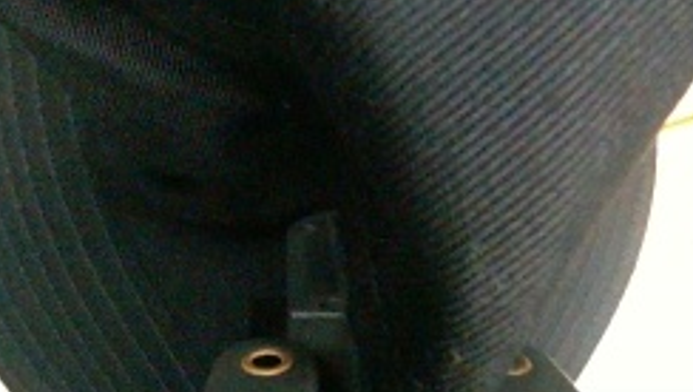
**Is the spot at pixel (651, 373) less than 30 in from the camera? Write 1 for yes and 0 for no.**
1

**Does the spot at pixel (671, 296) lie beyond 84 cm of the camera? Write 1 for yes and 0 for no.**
0

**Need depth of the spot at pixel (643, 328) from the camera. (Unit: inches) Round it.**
16

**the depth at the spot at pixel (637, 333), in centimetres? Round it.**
39

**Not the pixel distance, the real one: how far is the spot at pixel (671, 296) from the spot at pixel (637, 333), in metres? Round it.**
0.03

